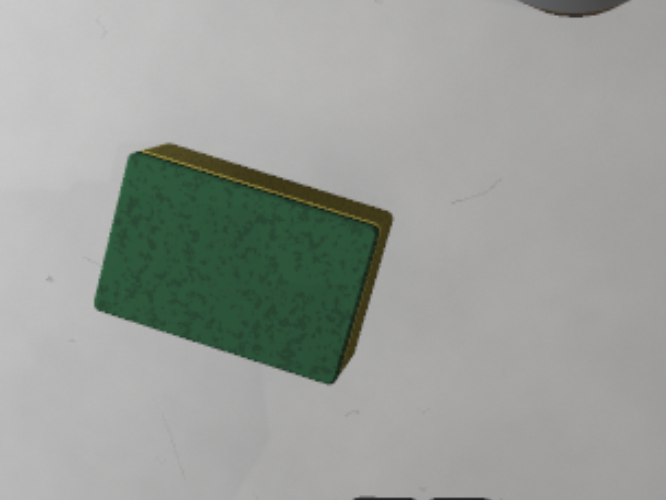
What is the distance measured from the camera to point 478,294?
43.8 cm

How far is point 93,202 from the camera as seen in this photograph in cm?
46.2

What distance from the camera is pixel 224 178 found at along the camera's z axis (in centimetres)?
41.3

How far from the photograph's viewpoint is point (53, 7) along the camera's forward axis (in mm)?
451

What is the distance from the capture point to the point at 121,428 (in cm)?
47.8

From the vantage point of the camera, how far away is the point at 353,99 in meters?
0.434

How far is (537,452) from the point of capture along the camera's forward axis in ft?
1.458

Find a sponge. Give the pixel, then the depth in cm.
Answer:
(242, 262), 41.5 cm
